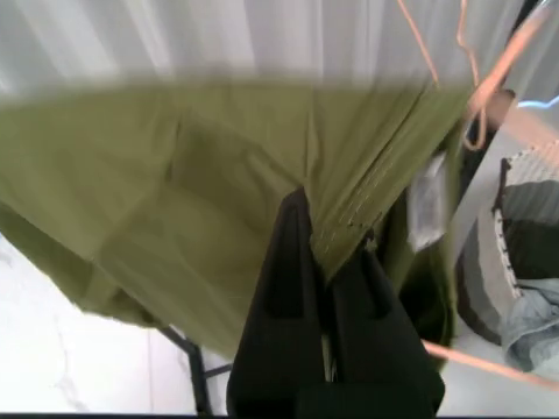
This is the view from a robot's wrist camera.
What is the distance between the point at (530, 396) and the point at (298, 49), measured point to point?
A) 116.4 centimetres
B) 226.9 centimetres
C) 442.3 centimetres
A)
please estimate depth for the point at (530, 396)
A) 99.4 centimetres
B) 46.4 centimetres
A)
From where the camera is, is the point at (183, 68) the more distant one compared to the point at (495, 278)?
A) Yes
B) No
A)
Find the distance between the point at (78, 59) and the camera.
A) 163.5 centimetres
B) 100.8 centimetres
B)
